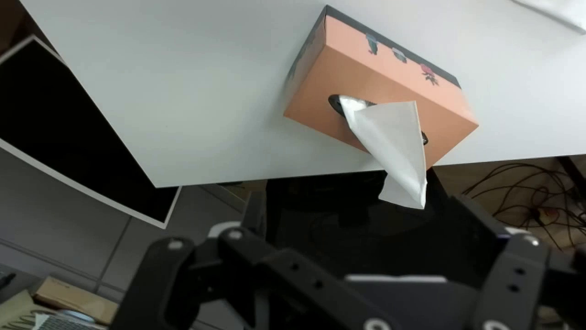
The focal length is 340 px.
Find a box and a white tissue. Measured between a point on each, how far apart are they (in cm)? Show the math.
Box: at (57, 294), depth ~ 103.1 cm
White tissue: at (383, 124), depth ~ 39.0 cm
Difference in the image plane ~ 93.8 cm
Depth difference = 103.1 - 39.0 = 64.1 cm
Straight-line distance = sqrt(difference in the image plane**2 + depth difference**2) = sqrt(93.8**2 + 64.1**2) = 113.6 cm
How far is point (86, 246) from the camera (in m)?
1.175
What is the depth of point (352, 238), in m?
0.837
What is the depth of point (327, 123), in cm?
45.7
